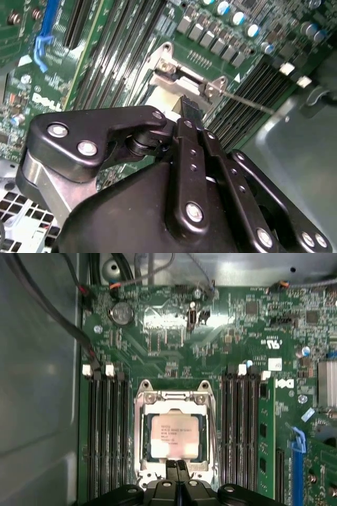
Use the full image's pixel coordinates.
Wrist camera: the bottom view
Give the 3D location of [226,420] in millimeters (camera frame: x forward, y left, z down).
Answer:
(192, -53, 35)

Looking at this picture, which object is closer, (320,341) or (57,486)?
(57,486)

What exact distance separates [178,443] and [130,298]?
143 mm

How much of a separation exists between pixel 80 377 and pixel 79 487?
0.103 metres

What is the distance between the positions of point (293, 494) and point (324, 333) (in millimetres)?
154

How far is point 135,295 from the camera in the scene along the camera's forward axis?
0.199 meters

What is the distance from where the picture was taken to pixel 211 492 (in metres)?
0.105

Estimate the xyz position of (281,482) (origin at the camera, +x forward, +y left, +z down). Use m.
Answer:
(0.186, -0.102, 0.091)

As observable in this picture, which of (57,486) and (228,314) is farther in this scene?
(228,314)

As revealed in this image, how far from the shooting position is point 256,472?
0.191m

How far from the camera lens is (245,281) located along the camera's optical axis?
211 mm

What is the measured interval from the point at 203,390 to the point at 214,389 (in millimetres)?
11

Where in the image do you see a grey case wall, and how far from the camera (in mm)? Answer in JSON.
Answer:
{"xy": [36, 385], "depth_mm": 137}

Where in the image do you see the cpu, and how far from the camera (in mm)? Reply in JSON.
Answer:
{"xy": [173, 435], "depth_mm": 186}

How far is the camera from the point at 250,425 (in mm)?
190

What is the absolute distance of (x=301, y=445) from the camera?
0.180m

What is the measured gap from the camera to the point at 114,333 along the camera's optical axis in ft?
0.649

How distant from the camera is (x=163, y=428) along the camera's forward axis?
0.187 meters
